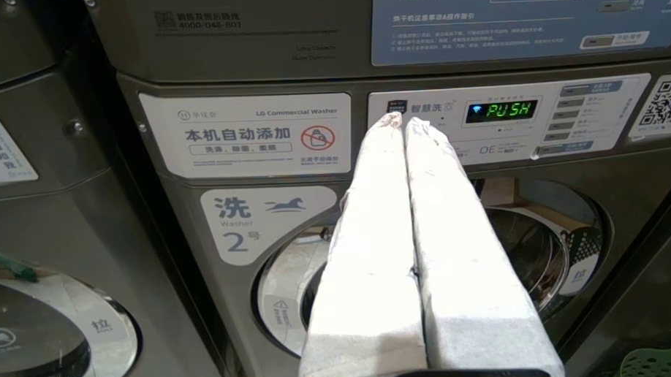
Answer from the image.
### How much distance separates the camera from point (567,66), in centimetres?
approx. 43.4cm

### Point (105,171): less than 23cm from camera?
no

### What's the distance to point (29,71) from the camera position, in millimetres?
approx. 428mm

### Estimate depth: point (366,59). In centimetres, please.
approx. 40.6cm

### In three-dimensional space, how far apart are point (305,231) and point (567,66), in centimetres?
approx. 34.6cm

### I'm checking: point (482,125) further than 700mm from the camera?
no

